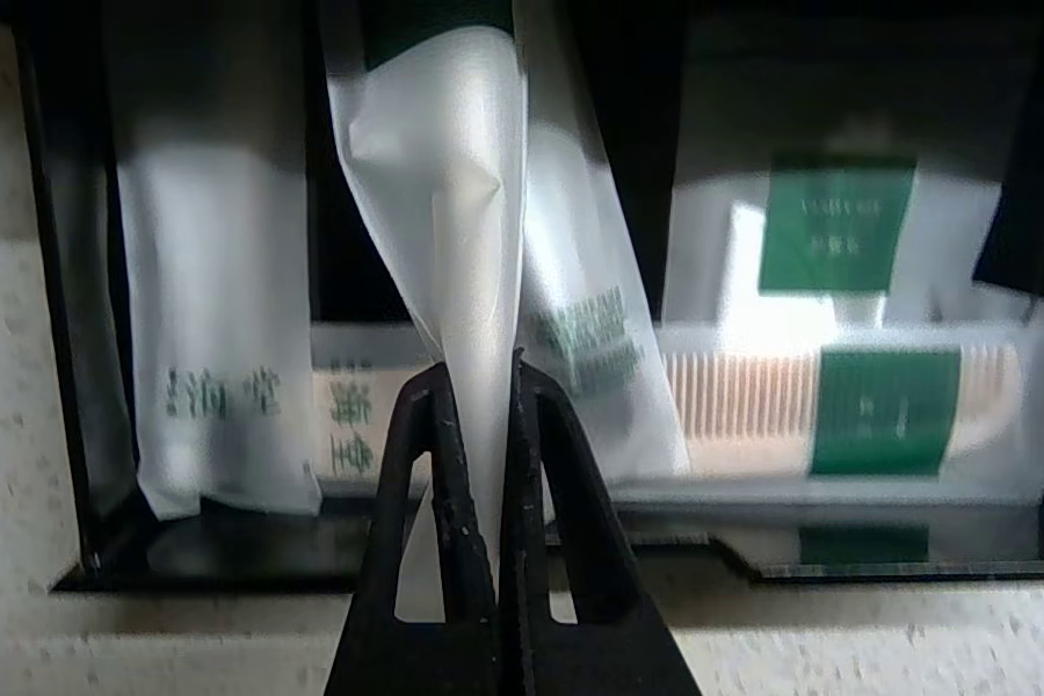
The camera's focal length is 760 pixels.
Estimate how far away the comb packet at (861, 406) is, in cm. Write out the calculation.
Real size: about 3.8 cm
Endpoints: (861, 326), (861, 502)
Size in pixels = 502 - 326 = 176 px
Distance from the camera = focal length * real size / size in pixels = 760 * 3.8 / 176 = 16.4 cm
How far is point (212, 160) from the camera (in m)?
0.142
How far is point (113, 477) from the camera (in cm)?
14.8
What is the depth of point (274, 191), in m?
0.147
